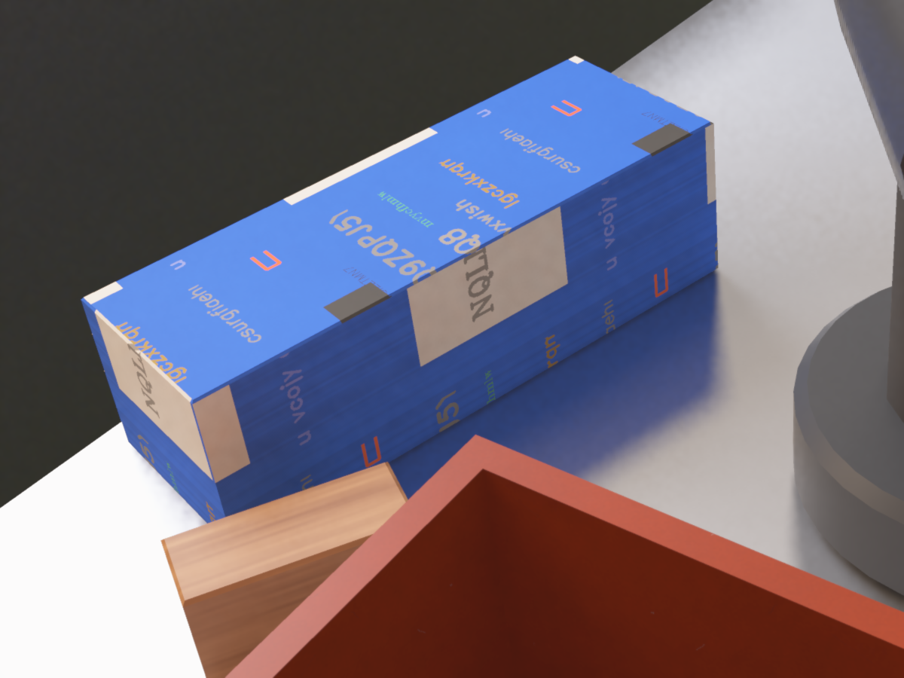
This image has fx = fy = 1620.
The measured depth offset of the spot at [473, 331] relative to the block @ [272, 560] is 7.7 cm.
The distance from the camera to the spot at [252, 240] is 53.1 cm.
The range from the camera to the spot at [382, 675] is 33.5 cm.
